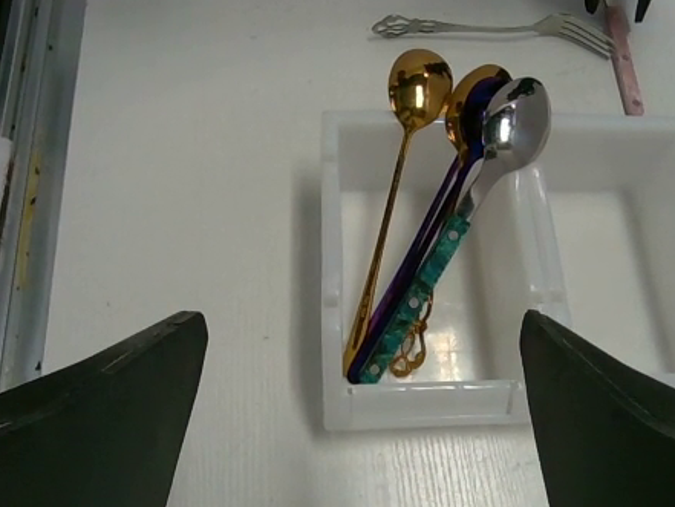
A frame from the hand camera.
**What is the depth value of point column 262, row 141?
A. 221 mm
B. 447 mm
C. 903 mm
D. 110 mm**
B.

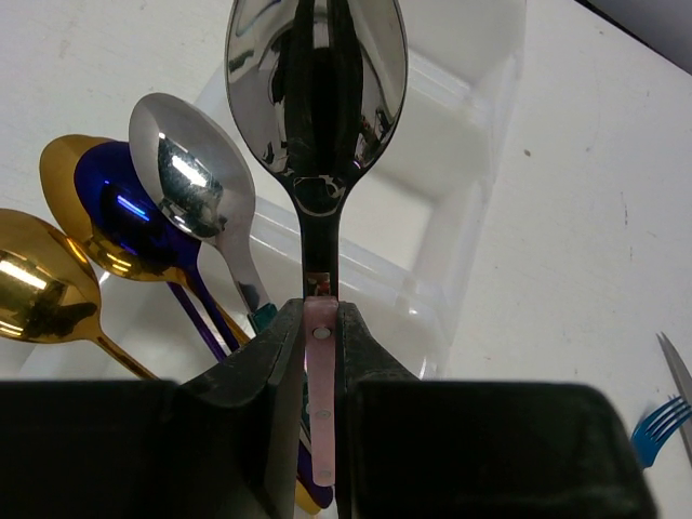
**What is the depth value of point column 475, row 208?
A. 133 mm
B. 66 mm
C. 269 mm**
C.

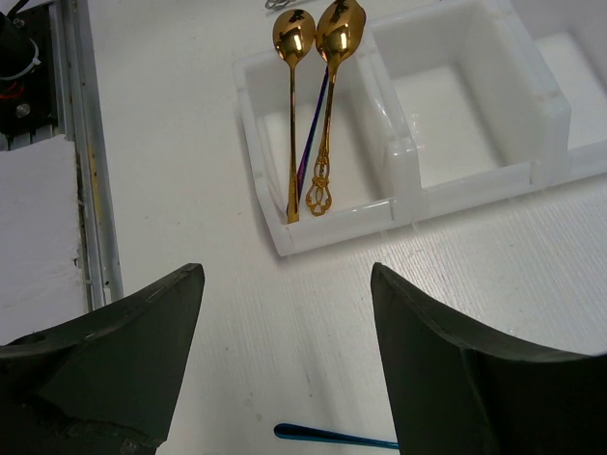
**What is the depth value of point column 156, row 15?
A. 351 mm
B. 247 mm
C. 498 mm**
C.

